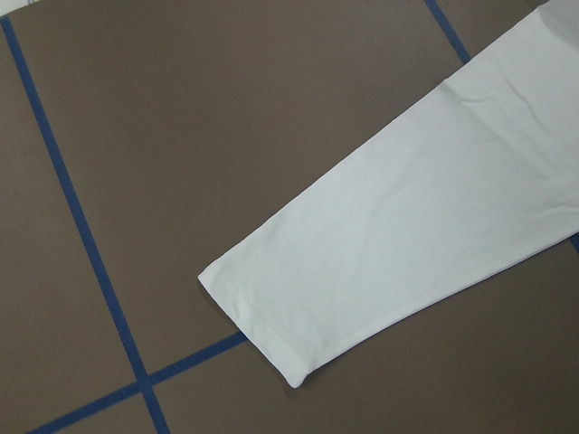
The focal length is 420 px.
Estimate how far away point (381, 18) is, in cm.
42.6
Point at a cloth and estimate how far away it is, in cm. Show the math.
Location: (463, 189)
Edge pixels: (381, 131), (492, 274)
Apparent size = sqrt((492 - 381)**2 + (274 - 131)**2) = 181 px
True size ~ 16.5 cm
Depth = focal length * true size / apparent size = 420 * 16.5 / 181 = 38.3 cm
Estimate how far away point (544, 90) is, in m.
0.41
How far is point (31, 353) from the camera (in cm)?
36.8
